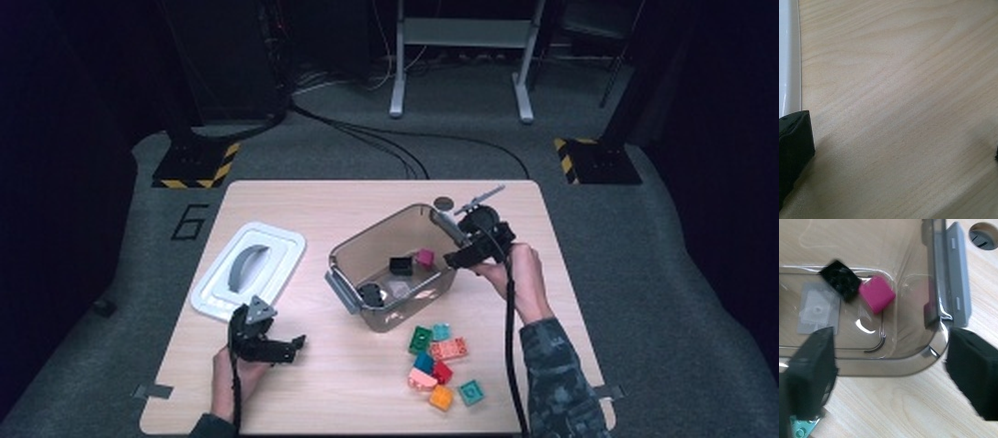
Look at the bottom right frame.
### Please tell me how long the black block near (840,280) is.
5.0 cm or so.

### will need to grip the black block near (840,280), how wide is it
Probably around 3.1 cm.

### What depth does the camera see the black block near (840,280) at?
It's roughly 24.1 cm from the lens.

